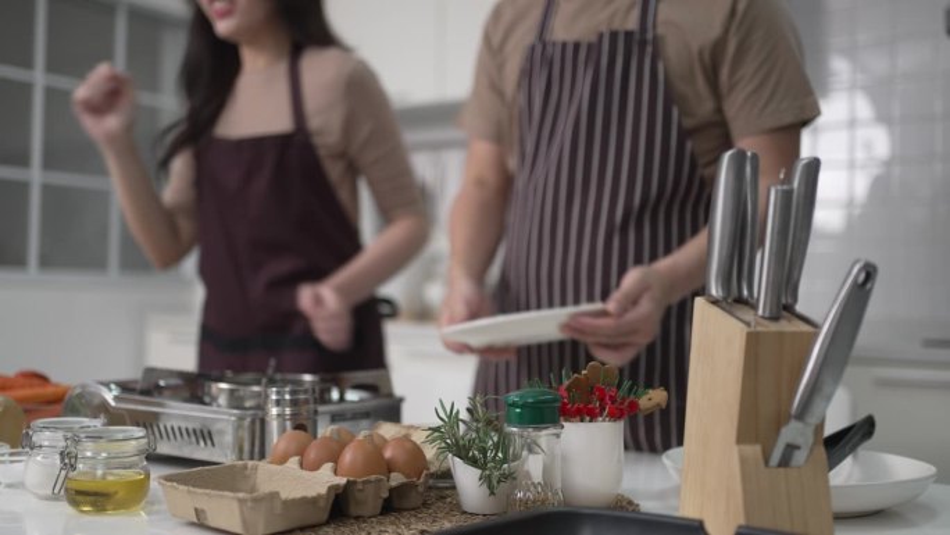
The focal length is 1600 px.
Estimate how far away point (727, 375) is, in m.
1.182
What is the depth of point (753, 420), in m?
1.167
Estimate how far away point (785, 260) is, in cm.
117.1
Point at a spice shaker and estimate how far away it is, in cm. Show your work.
Pixel: (535, 448)
Edge pixels: (532, 388), (536, 507)
Span in pixels = √((536 − 532)² + (507 − 388)²) = 119 px
Physical span ≈ 9.7 cm
Distance = focal length × physical span / span in pixels = 1600 × 9.7 / 119 = 130.4 cm
